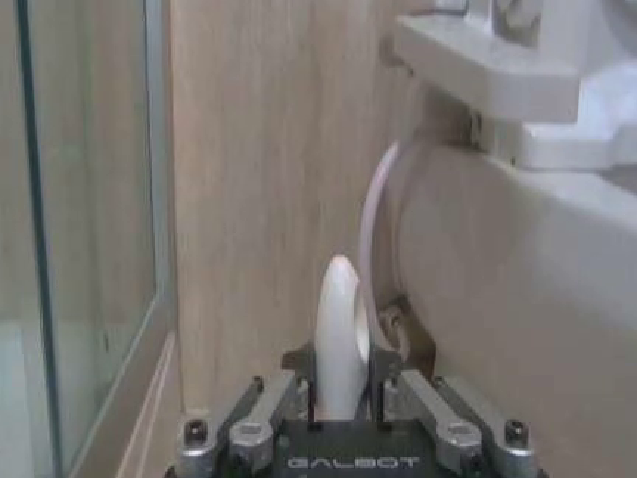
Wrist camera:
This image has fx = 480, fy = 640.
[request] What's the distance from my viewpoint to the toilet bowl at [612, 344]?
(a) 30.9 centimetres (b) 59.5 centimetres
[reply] a
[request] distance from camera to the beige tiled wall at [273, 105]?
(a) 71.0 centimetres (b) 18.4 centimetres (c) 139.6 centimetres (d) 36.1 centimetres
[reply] a
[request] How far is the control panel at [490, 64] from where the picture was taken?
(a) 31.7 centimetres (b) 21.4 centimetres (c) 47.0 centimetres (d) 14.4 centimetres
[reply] a
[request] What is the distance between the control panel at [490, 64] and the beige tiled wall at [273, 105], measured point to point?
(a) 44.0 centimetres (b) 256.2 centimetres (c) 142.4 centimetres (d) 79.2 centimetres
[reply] a
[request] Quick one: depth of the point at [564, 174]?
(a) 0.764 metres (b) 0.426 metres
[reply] b
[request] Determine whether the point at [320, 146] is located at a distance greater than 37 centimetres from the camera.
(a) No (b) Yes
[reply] b
